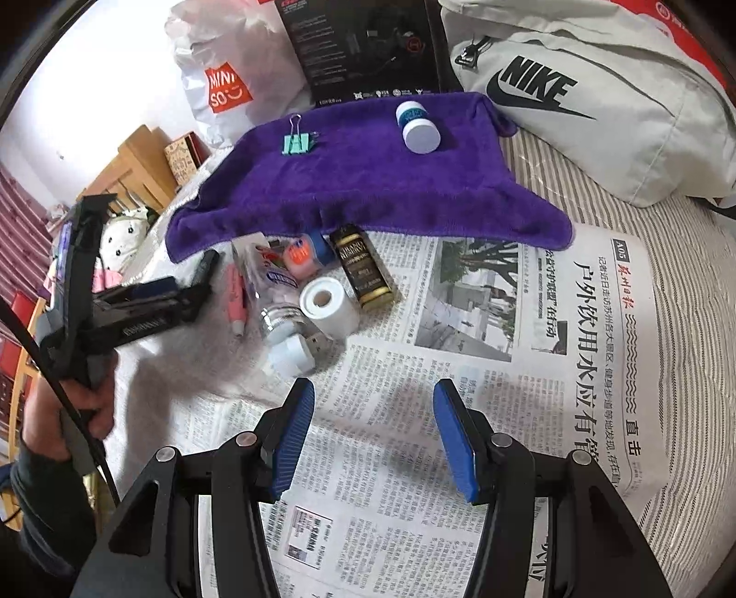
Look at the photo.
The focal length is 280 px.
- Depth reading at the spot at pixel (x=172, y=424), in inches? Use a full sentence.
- Judging by eye, the spot at pixel (x=172, y=424) is 6.7 inches from the camera.
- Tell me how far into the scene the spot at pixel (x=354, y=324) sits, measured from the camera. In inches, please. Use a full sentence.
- The camera sees the spot at pixel (x=354, y=324) at a depth of 7.1 inches.
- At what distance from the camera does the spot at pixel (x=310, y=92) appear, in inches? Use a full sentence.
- The distance from the camera to the spot at pixel (x=310, y=92) is 14.3 inches.
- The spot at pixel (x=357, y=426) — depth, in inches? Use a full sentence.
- The spot at pixel (x=357, y=426) appears at a camera distance of 5.8 inches.
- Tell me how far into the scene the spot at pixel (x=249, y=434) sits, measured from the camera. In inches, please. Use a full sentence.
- The spot at pixel (x=249, y=434) sits 3.0 inches from the camera.
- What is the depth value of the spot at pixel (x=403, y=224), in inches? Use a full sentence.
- The depth of the spot at pixel (x=403, y=224) is 8.0 inches.
